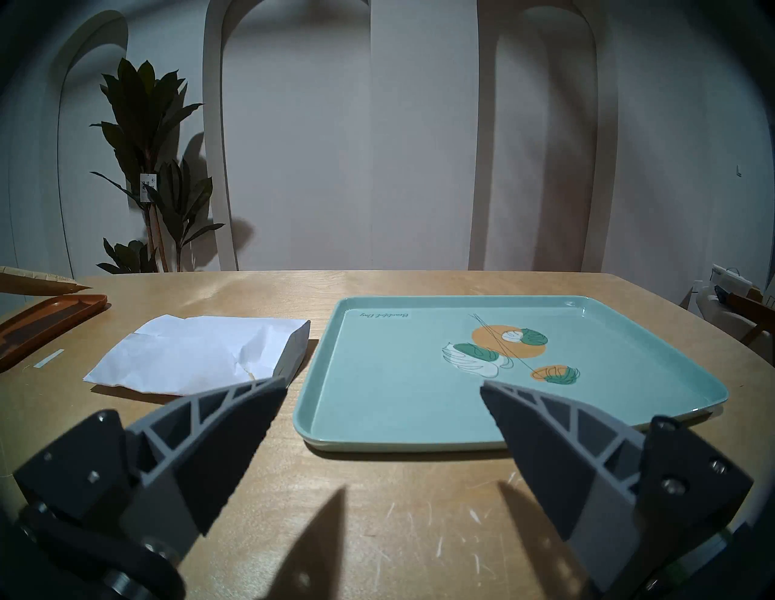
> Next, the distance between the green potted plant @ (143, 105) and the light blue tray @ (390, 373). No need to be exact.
about 1.49 meters
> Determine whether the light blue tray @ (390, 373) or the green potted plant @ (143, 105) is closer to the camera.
the light blue tray
